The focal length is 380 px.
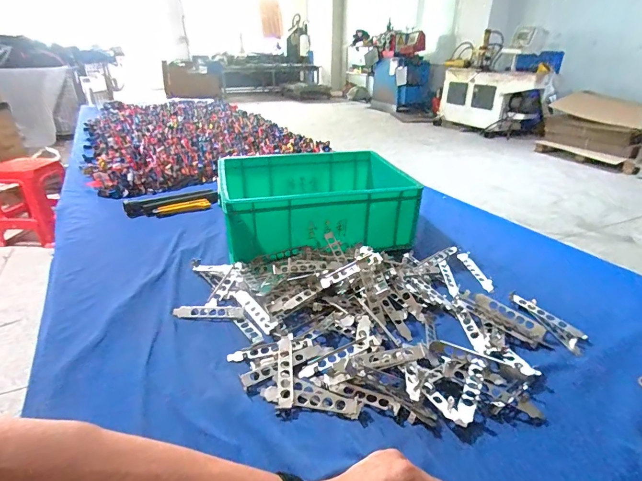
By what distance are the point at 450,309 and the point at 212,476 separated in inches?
18.57

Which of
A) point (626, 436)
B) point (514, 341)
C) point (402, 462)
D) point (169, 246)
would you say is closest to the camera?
point (402, 462)

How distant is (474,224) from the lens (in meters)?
0.958

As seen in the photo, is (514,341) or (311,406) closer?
(311,406)

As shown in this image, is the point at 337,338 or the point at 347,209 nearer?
the point at 337,338

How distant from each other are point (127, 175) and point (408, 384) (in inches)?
41.81

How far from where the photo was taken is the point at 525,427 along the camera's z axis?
44.0cm

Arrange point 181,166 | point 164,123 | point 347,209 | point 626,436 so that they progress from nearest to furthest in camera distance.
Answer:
point 626,436
point 347,209
point 181,166
point 164,123

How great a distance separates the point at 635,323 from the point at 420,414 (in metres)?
0.443

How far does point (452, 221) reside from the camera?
98.6cm

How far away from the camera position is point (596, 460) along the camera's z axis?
40.6cm

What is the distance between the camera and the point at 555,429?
1.437 feet

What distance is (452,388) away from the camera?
475 mm

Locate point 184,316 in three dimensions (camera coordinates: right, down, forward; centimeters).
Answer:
(-22.3, 12.4, 62.0)

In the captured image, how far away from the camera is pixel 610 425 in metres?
0.446

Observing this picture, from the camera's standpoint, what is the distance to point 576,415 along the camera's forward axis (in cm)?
45.7

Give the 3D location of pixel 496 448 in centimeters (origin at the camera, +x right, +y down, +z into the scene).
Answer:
(19.5, 23.1, 42.1)

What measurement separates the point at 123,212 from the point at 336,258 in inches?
24.99

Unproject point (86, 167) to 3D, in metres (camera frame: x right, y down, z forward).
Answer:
(-0.840, -0.260, 1.357)

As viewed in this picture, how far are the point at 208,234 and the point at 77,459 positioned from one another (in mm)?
711

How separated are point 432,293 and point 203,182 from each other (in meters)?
0.863

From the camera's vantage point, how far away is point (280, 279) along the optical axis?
25.86 inches

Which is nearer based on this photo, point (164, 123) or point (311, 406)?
point (311, 406)
